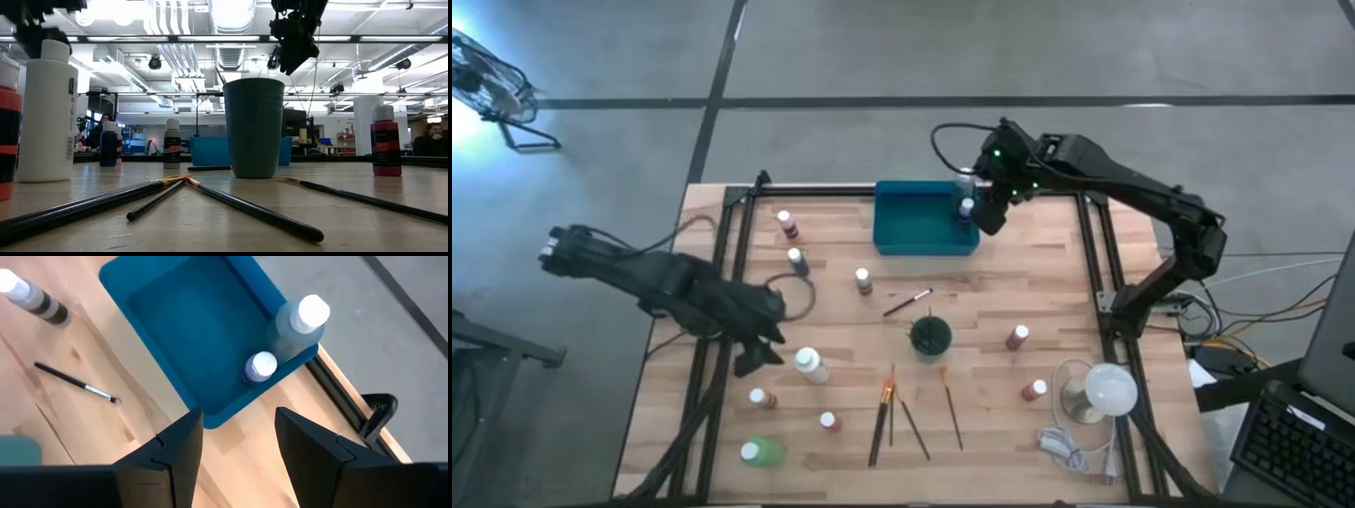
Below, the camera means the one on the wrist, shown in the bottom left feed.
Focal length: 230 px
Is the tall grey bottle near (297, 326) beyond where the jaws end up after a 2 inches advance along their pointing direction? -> Yes
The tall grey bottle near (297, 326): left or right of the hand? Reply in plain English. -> The side of the gripper that the tall grey bottle near (297, 326) is on is the right.
